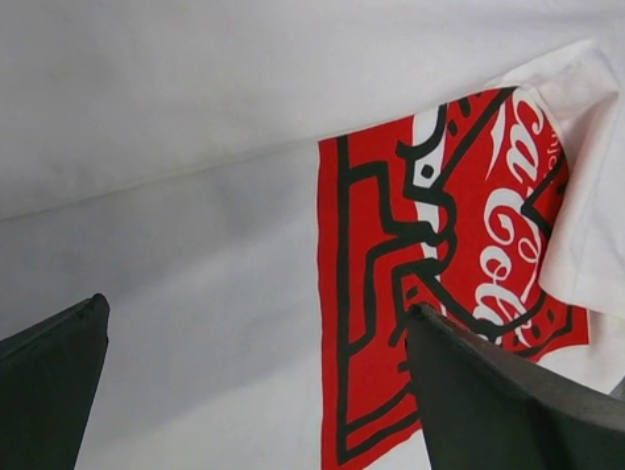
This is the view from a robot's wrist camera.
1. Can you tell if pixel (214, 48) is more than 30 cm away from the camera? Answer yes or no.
no
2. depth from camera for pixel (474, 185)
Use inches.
11.2 in
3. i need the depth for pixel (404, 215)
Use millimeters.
254 mm
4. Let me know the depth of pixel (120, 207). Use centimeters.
16.3 cm
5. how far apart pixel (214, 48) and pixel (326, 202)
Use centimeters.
7.9 cm
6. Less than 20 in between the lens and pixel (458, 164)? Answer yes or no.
yes
